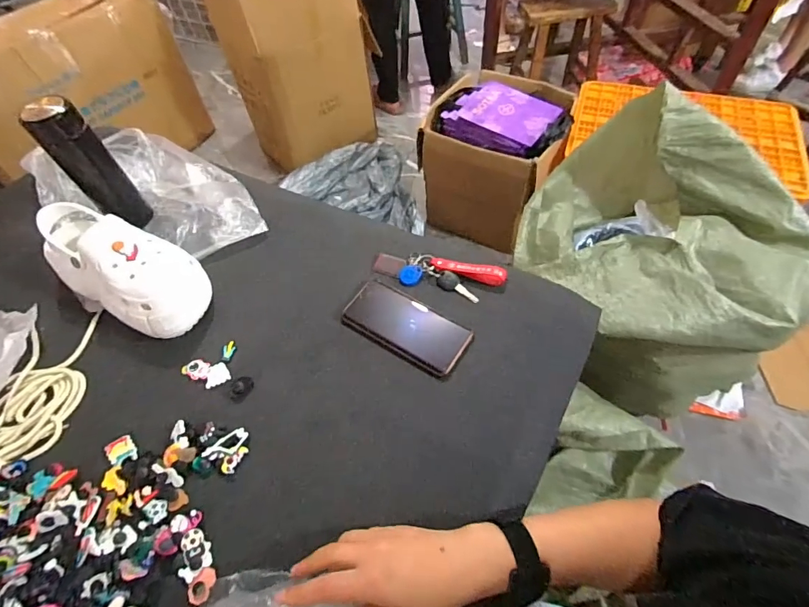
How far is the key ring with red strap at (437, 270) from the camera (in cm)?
58.5
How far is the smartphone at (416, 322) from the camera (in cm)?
54.3
